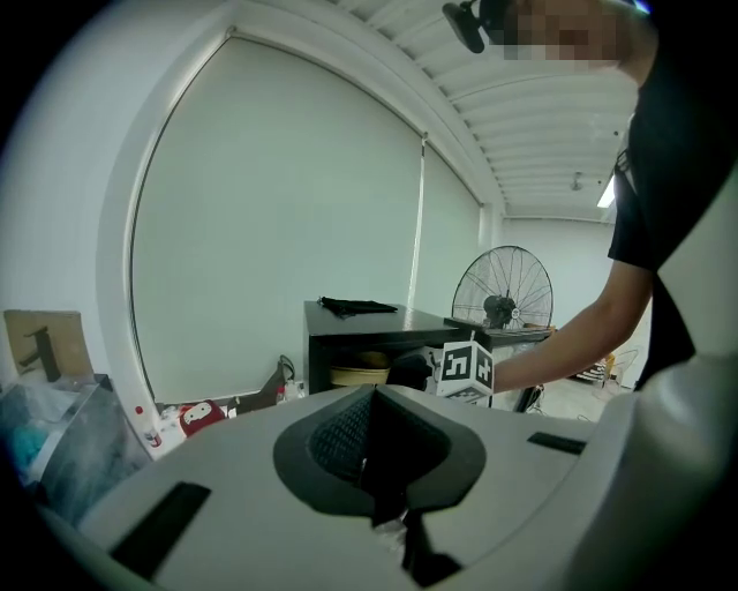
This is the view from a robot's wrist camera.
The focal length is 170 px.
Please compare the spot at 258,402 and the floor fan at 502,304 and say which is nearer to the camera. The spot at 258,402, by the look of it.
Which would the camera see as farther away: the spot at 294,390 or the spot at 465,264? Looks like the spot at 465,264.
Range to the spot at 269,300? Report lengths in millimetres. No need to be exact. Roughly 806 mm from the viewpoint.
